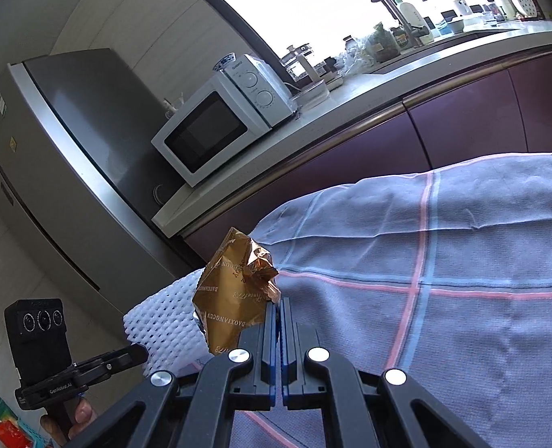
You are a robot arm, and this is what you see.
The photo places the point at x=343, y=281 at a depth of 8 inches.
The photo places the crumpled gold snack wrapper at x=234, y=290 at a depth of 5 inches.
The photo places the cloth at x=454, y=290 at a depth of 5 inches.
